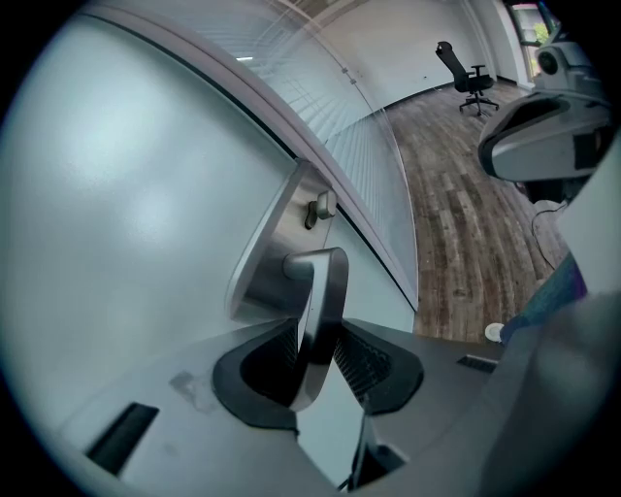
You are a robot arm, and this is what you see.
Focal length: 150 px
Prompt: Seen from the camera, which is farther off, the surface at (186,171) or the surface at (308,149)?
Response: the surface at (308,149)

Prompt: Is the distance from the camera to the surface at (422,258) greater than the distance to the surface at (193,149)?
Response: yes

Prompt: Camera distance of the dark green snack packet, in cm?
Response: no dark green snack packet in view

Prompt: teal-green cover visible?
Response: no

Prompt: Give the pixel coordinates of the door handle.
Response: (321,290)

